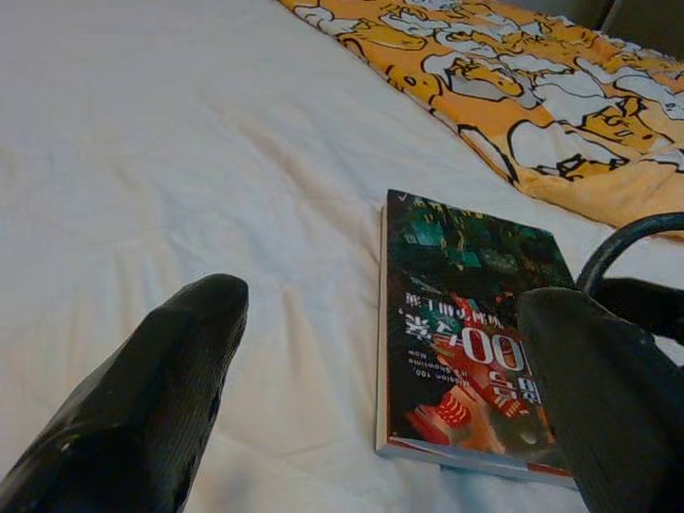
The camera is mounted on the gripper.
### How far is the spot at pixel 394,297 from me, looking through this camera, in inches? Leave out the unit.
10.2

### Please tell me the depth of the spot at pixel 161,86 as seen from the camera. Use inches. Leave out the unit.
18.4

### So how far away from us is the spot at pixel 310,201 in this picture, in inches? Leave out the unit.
13.7

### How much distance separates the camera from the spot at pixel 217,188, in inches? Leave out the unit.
13.4

